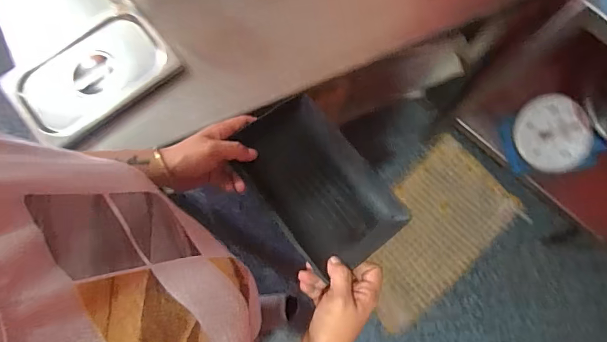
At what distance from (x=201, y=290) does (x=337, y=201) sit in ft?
0.73

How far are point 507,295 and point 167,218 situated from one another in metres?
1.33

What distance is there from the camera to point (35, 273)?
0.761 ft

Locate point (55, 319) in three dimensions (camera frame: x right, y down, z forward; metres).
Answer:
(-0.131, 0.079, 0.219)

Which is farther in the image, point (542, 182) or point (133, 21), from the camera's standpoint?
point (542, 182)

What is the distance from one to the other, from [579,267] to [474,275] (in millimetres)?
308

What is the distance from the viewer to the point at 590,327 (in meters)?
1.23

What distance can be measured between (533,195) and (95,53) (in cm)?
132.7

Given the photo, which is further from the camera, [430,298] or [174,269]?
[430,298]

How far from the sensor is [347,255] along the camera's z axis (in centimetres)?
47.5

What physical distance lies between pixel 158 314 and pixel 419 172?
4.266 ft

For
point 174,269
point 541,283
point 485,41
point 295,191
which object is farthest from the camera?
point 541,283

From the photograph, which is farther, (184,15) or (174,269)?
(184,15)

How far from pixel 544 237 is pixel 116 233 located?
55.38 inches

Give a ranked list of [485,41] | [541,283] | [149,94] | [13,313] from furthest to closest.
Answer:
[541,283]
[485,41]
[149,94]
[13,313]

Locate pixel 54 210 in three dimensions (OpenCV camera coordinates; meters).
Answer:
(-0.165, 0.026, 0.274)

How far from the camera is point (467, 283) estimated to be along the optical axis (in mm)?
1400

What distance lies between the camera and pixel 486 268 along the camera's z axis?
1415 mm

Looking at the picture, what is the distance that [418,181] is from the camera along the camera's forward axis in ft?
4.78

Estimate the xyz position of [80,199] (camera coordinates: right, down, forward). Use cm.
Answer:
(-16.1, 2.0, 29.9)

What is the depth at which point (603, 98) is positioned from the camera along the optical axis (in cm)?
114.1

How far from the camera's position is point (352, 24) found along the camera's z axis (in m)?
0.77

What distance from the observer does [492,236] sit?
1.38 m
